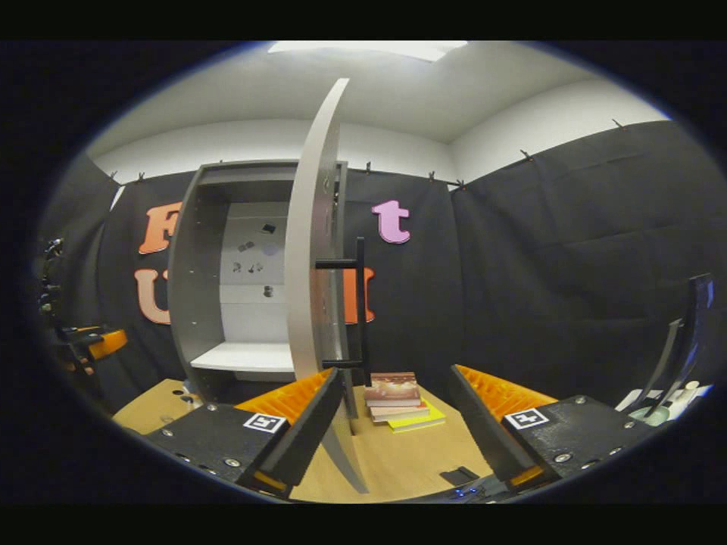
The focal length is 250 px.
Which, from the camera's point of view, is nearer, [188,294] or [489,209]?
[188,294]

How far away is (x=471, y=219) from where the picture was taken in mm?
1327

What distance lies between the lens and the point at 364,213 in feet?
4.099

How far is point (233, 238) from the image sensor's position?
789 millimetres

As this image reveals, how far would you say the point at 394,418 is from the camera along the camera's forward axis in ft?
2.070

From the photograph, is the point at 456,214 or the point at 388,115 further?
the point at 388,115

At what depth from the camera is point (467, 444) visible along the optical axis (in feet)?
1.556

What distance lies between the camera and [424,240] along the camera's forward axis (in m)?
1.310

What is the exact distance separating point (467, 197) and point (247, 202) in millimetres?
1282

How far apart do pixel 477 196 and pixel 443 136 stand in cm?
196.2

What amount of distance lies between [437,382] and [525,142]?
2.427 meters

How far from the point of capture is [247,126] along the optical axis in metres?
1.667

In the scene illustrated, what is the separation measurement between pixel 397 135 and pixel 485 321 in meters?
2.586

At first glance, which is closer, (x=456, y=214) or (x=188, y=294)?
(x=188, y=294)

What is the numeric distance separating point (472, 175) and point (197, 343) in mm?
2772

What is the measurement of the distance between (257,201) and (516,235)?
47.18 inches

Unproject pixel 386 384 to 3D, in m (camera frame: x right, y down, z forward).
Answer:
(0.074, 0.457, 0.779)

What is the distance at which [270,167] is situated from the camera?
1.918 feet

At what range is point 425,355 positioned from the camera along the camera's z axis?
3.778 feet

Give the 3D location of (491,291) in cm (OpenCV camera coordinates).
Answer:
(67.0, 10.9, 112.7)

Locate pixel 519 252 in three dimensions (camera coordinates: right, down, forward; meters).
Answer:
(0.767, -0.120, 1.009)

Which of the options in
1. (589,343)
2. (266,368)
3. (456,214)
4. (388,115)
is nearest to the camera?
(266,368)

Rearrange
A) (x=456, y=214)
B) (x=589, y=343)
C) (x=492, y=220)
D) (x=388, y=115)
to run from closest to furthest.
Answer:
(x=589, y=343), (x=492, y=220), (x=456, y=214), (x=388, y=115)
